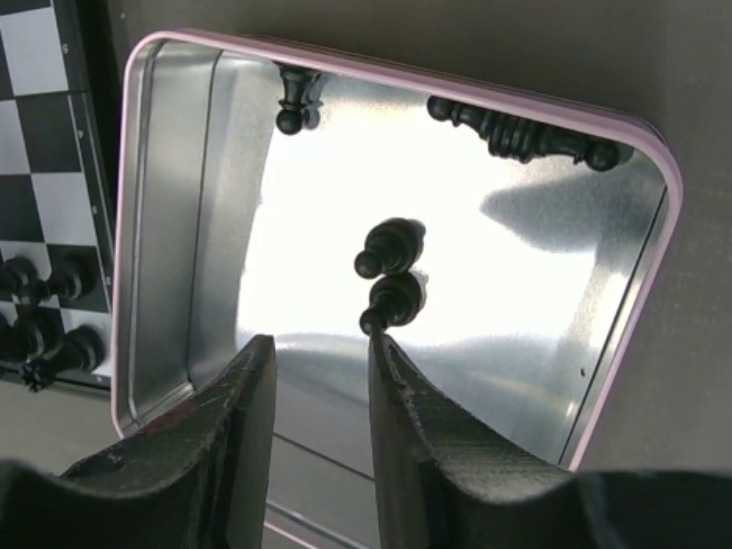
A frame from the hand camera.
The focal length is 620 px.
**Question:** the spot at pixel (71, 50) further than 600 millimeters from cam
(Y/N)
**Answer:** N

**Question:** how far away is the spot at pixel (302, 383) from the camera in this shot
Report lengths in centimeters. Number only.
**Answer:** 28.7

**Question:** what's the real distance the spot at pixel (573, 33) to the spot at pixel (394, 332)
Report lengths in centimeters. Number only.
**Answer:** 13.1

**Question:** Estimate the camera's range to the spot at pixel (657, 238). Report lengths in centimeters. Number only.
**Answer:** 16.4

